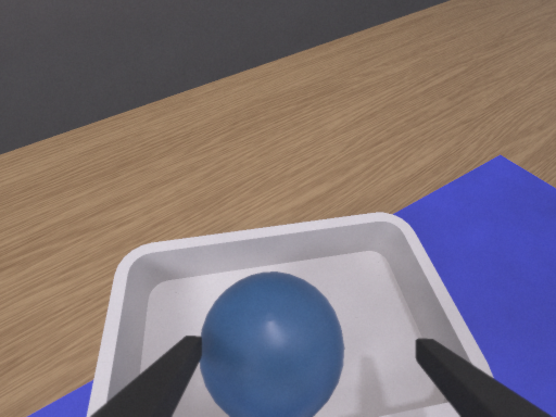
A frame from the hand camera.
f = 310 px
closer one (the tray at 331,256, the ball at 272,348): ball
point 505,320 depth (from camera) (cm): 18.7
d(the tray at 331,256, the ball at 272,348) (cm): 10.9
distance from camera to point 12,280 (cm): 21.0
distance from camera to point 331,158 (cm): 29.0
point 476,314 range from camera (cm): 19.0
